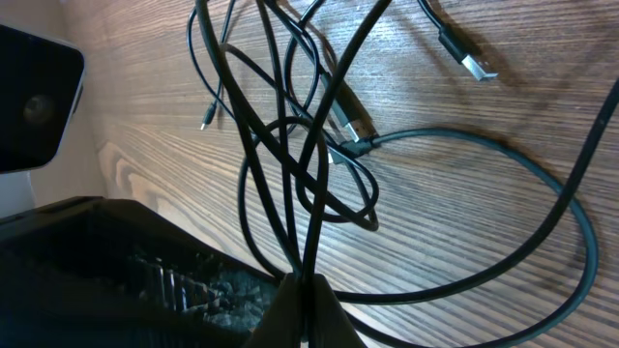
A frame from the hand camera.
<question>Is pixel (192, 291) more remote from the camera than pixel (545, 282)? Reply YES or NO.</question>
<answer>NO</answer>
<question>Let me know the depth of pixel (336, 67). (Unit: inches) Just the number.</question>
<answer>7.9</answer>
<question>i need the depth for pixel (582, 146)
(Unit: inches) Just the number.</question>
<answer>5.0</answer>
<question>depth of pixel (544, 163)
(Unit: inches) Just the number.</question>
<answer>5.4</answer>
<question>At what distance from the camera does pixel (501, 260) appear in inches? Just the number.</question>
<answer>6.3</answer>
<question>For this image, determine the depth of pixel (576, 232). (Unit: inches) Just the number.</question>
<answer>5.3</answer>
